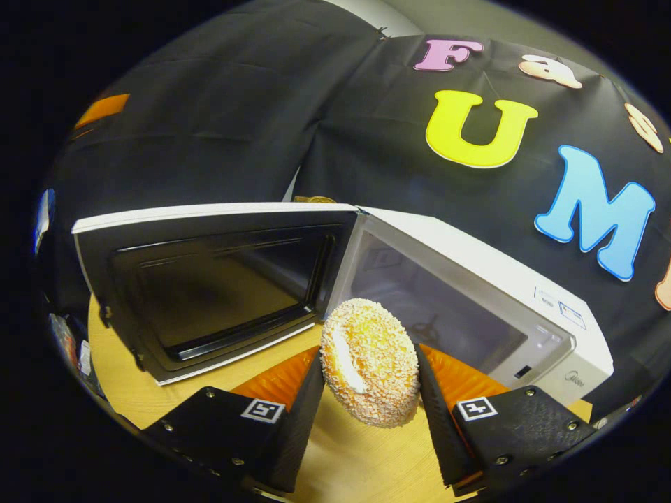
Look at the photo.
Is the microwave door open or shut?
Wide open
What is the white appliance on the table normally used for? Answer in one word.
Heating
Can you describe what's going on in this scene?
A gripper is holding a seed-covered, bread-like item in front of a white microwave on a light wooden table. Behind it hangs a black cloth decorated with large colorful letters.
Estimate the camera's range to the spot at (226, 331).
24.6 centimeters.
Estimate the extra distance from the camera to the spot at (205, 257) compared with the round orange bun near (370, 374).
7.6 centimeters.
